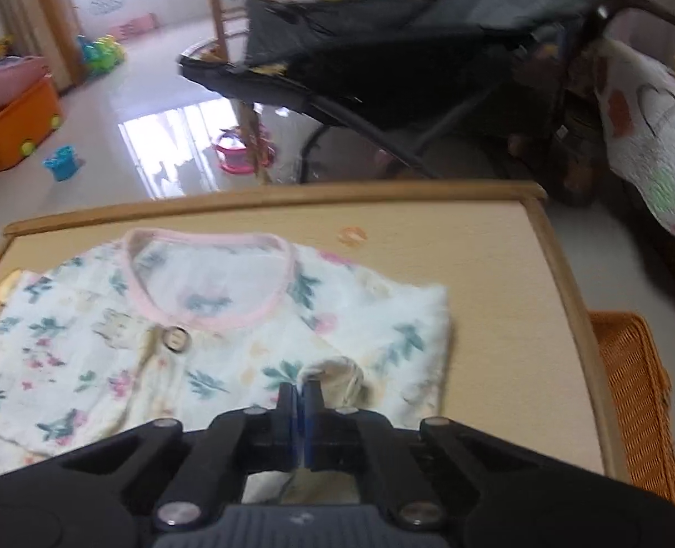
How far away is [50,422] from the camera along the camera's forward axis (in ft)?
0.580

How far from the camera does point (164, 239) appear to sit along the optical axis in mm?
278

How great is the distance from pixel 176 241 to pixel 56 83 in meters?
2.818

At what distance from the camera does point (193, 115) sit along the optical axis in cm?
153.1

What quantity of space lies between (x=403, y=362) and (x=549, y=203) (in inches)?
38.77

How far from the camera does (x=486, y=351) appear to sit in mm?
207

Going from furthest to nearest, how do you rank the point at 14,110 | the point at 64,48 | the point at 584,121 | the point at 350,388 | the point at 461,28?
the point at 64,48, the point at 14,110, the point at 584,121, the point at 461,28, the point at 350,388

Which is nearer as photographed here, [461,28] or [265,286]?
[265,286]

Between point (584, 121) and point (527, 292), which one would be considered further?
point (584, 121)

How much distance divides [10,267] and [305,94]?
45.8cm

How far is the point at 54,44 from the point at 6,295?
2806mm

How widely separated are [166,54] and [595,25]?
2.524 m

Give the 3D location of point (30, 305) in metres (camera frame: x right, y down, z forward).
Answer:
(-0.208, 0.019, 0.223)

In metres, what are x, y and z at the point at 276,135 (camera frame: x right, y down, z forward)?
(-0.189, -0.447, 1.264)

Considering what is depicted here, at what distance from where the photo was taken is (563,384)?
18.9 cm

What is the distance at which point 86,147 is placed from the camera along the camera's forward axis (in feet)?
4.883

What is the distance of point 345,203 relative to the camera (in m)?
0.294

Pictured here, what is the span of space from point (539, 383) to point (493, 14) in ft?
2.664

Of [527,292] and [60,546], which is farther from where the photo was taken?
[527,292]

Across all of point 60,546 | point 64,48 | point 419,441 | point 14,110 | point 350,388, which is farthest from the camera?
point 64,48

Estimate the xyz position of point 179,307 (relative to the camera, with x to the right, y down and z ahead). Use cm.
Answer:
(-9.6, 2.0, 23.7)

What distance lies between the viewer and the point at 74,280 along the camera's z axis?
0.247 meters

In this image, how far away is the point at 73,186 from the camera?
127.6 cm
